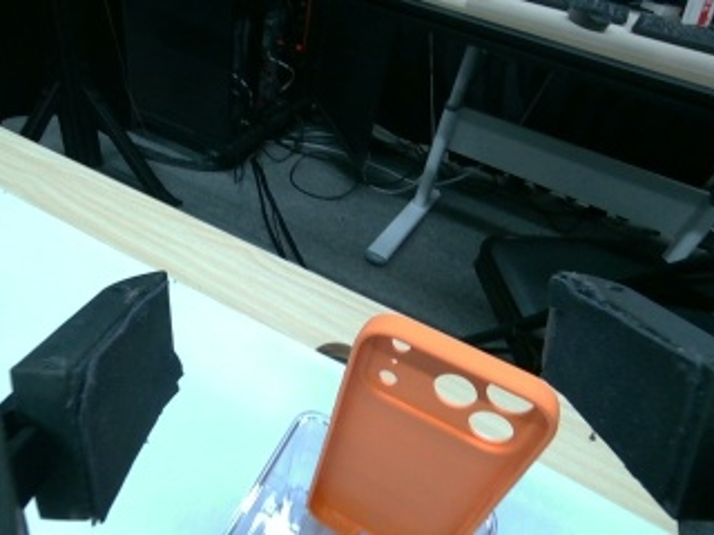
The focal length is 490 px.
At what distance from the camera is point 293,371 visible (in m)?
0.34

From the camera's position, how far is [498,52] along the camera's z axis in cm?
86.2

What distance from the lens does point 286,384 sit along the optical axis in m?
0.33

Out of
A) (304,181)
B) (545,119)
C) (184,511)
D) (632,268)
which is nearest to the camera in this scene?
(184,511)

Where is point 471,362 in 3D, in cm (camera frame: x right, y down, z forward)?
(3.8, 3.2, 16.6)

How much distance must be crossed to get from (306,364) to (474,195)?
1.73m

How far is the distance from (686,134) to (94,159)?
6.280 feet

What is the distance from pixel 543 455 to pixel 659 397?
0.32 metres

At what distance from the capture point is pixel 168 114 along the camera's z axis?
154.7 cm

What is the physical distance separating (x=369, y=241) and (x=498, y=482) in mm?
1405

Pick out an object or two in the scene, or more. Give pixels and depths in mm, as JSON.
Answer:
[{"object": "desk leg", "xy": [416, 219], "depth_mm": 1670}, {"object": "orange phone case", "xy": [425, 458], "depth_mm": 210}]

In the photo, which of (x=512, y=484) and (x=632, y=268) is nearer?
(x=512, y=484)

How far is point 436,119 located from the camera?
171.8cm

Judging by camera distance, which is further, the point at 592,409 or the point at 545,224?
the point at 545,224

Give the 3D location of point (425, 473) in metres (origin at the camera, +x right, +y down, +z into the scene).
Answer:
(0.029, 0.090, 0.215)

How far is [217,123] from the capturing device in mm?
1567

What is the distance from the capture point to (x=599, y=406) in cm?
8.8

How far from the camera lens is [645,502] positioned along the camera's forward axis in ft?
1.15
